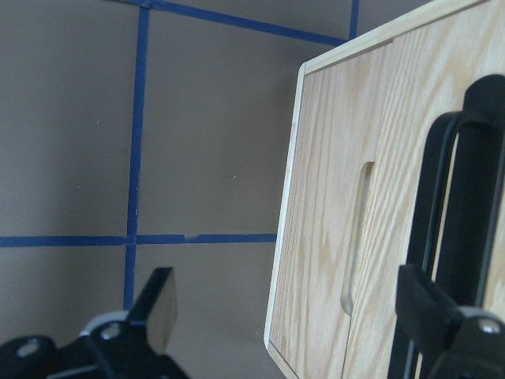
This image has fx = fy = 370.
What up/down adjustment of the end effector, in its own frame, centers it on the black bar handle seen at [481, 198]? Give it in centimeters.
up: 2.9 cm
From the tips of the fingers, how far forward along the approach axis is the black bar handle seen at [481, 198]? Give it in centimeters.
~2.7 cm
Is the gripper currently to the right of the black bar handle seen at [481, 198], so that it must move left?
nope
